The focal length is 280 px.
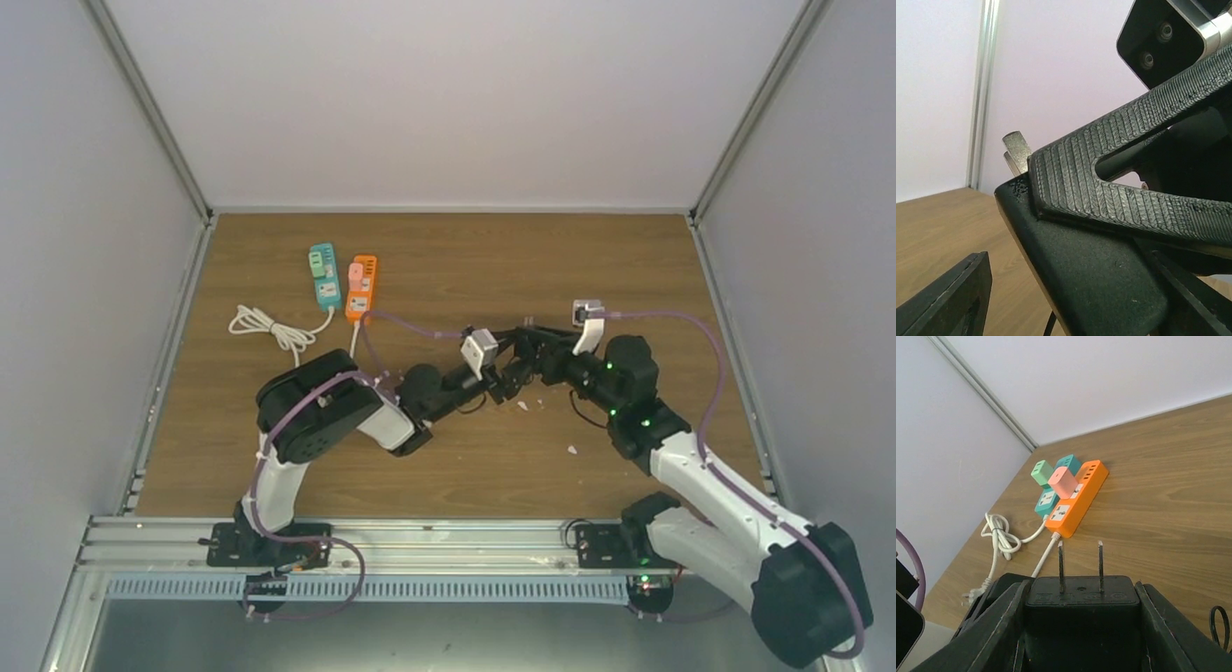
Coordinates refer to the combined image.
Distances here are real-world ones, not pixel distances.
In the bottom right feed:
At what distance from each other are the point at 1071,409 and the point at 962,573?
1.584ft

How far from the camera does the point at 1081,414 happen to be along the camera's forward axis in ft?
2.327

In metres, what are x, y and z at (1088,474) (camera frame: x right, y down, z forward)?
(0.047, -0.055, 0.512)

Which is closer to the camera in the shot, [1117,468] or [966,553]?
[1117,468]

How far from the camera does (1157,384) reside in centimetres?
53.0

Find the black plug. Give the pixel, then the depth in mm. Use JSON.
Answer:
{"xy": [1081, 620], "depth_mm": 82}

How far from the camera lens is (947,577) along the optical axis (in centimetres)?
66.5

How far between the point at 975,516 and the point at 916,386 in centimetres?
37.0

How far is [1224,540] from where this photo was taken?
29.1 centimetres

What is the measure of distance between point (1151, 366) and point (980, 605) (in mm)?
520

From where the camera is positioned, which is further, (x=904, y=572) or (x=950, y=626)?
(x=950, y=626)

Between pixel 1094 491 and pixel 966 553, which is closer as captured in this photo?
pixel 1094 491

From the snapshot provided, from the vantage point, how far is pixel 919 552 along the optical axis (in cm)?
71.5

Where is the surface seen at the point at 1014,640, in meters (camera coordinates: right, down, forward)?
(-0.015, 0.040, 0.081)

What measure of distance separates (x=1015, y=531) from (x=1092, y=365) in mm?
391

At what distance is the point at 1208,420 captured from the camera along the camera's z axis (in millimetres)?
442

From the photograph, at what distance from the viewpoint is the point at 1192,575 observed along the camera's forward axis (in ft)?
0.950

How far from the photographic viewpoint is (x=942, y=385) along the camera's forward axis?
76.2 centimetres
